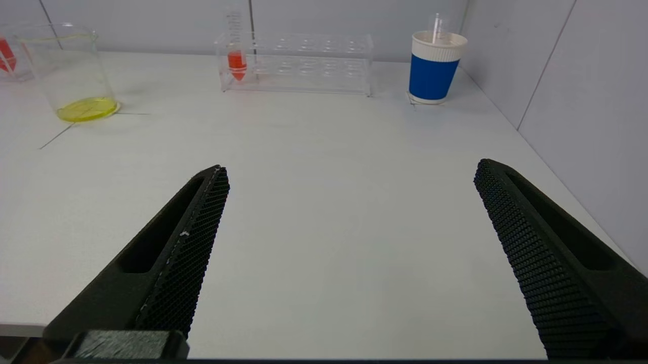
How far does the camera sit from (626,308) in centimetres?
6.6

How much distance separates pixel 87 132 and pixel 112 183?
0.129 m

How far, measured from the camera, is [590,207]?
1.070 feet

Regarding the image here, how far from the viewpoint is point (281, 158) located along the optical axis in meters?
0.379

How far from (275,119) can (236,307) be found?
0.924 ft

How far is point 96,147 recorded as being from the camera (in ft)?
1.264

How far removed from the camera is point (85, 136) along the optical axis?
1.321 ft

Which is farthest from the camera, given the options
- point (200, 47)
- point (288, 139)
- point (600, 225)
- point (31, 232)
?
point (200, 47)

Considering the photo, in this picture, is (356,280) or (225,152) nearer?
(356,280)

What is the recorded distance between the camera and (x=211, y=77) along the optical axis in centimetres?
56.6

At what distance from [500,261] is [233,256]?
0.220m

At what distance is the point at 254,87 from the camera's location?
0.533 meters

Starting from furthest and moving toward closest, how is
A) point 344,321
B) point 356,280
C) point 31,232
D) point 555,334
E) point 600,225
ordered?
point 600,225, point 31,232, point 356,280, point 344,321, point 555,334

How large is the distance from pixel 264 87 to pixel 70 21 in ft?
1.463

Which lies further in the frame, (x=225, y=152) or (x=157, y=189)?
(x=225, y=152)

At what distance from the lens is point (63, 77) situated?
39.5 cm

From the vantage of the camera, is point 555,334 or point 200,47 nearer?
point 555,334

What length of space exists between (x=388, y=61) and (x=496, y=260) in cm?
51.7

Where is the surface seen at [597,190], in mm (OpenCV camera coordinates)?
(263, 4, 317)

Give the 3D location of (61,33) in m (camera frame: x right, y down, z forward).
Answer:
(-0.351, -0.202, 0.431)

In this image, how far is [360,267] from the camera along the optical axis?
0.262 m

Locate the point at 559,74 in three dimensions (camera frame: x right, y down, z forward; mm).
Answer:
(267, -128, 374)

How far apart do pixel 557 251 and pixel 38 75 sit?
53.4 cm
